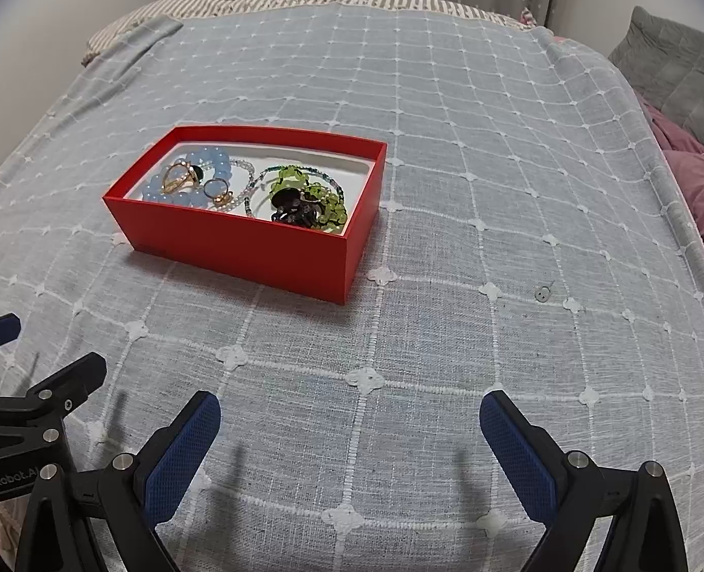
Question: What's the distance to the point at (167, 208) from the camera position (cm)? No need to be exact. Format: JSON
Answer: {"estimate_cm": 16}

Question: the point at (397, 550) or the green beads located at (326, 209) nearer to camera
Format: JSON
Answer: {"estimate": "point at (397, 550)"}

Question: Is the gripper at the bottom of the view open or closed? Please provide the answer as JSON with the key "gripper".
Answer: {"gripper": "open"}

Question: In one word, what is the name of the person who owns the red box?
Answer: Unknown

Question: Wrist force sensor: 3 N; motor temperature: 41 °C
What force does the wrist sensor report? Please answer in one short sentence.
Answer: The wrist sensor reports a force of 3 N.

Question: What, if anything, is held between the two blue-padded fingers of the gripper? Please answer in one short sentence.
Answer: The gripper is not holding anything between its fingers.

